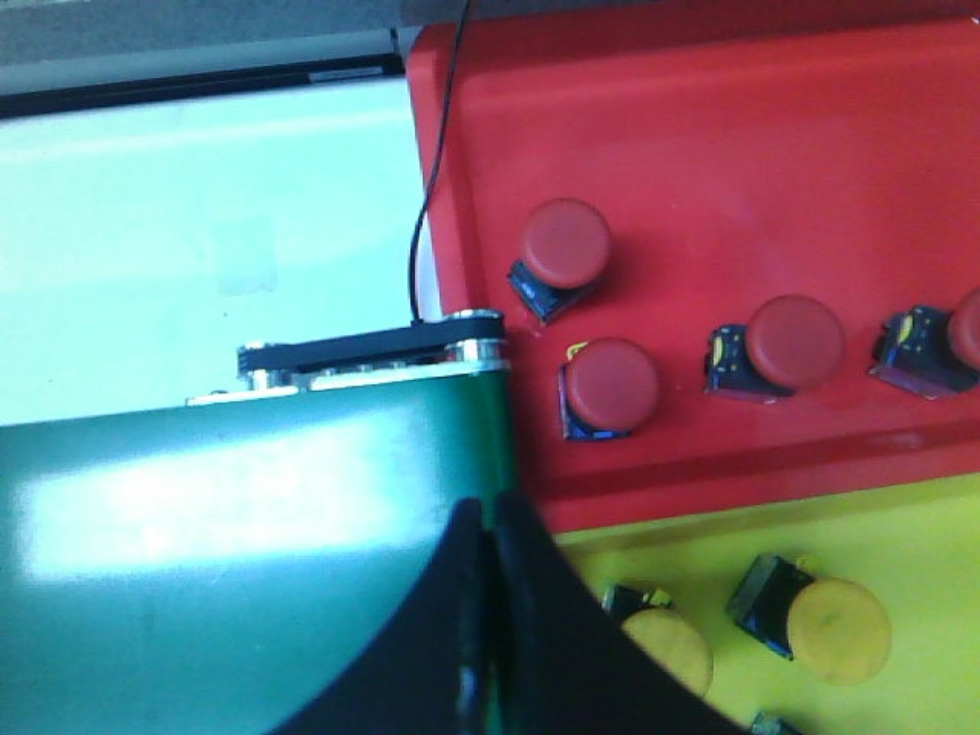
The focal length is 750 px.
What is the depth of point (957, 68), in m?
0.403
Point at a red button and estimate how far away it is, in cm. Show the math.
Location: (793, 336)
Edge pixels: (746, 342), (844, 342)
Apparent size = 844 - 746 = 98 px
Real size ≈ 3.7 cm
Depth = focal length × real size / apparent size = 750 × 3.7 / 98 = 28.3 cm
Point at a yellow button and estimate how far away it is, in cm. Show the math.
Location: (838, 628)
Edge pixels: (839, 579), (839, 683)
Apparent size = 683 - 579 = 104 px
Real size ≈ 3.7 cm
Depth = focal length × real size / apparent size = 750 × 3.7 / 104 = 26.7 cm
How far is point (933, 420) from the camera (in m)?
0.366
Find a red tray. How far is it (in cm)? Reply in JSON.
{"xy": [760, 167], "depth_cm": 39.1}
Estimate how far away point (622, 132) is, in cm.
39.4
